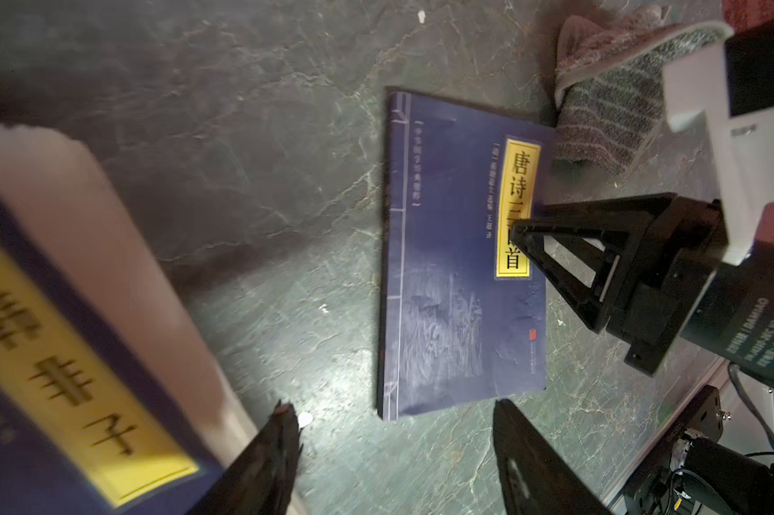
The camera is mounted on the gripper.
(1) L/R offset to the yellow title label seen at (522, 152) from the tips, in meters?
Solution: right by 0.094 meters
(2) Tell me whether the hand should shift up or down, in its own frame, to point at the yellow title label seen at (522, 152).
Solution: up
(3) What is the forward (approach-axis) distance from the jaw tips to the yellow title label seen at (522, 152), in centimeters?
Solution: approximately 16.6 centimeters
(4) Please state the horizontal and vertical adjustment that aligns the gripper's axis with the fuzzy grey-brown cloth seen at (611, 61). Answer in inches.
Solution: right by 5.9 inches; up by 4.0 inches
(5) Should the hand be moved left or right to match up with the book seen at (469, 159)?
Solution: right
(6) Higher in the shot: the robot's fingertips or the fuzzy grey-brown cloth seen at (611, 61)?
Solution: the fuzzy grey-brown cloth seen at (611, 61)
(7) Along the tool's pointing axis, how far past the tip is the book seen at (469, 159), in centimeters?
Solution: approximately 14.3 centimeters
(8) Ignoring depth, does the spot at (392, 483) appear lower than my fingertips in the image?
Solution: yes
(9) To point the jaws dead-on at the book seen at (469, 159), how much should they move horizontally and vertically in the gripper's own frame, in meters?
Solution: right by 0.049 meters; up by 0.046 meters
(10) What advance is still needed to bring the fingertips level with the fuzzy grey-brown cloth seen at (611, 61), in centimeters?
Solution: approximately 17.7 centimeters
